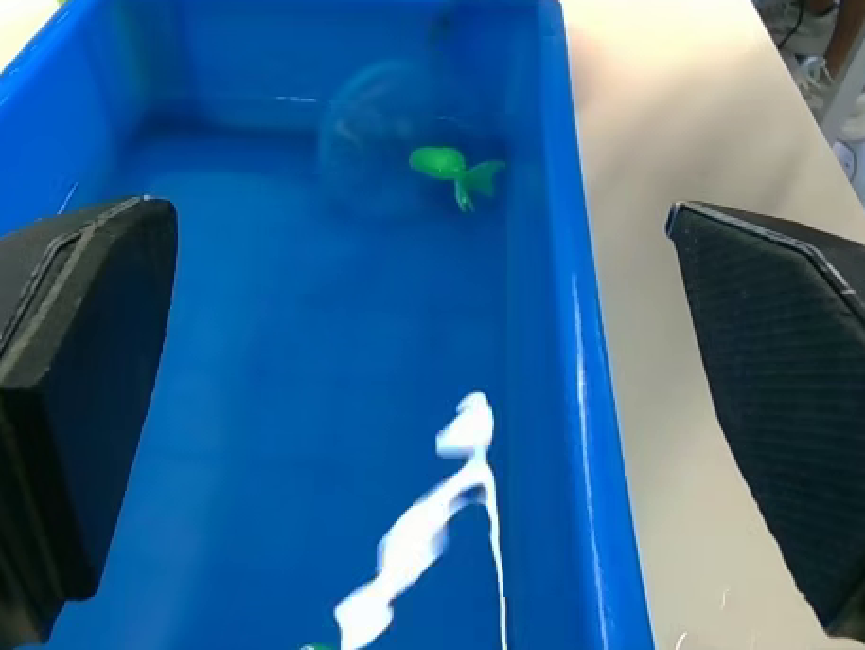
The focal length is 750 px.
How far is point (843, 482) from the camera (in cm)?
6.5
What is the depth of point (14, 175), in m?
0.25
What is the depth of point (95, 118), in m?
0.30
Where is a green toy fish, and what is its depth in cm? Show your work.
Position in the image: (443, 163)
Opposite edges: (410, 166), (492, 189)
Size in pixels = sqrt((492 - 410)^2 + (189 - 166)^2) = 85 px
Actual size: about 3.4 cm
Distance from the camera = focal length * actual size / size in pixels = 750 * 3.4 / 85 = 30.0 cm
